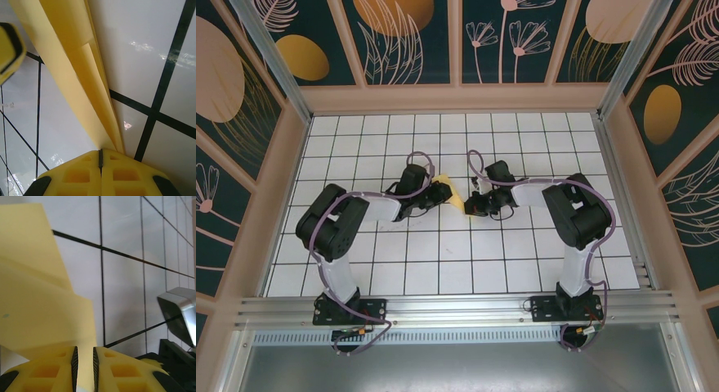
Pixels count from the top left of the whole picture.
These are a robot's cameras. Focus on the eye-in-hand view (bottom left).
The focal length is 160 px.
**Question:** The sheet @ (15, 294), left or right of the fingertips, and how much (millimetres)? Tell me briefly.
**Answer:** To be in line with the sheet @ (15, 294), the fingertips should slide 34mm to the left.

